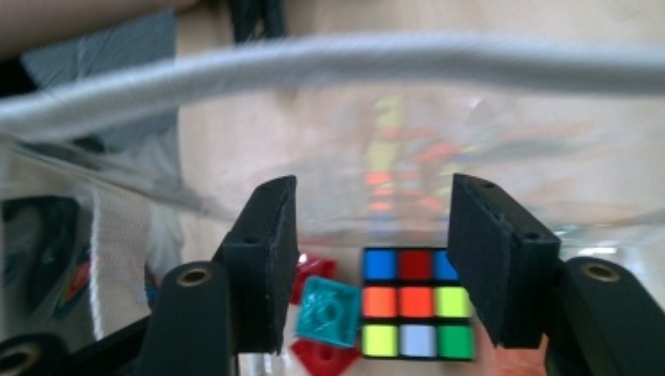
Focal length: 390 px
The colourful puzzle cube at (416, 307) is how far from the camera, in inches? 7.6 inches
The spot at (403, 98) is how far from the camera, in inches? 11.2 inches
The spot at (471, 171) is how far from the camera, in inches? 10.4 inches
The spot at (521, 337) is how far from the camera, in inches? 3.0 inches
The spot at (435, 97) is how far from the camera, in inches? 11.1 inches
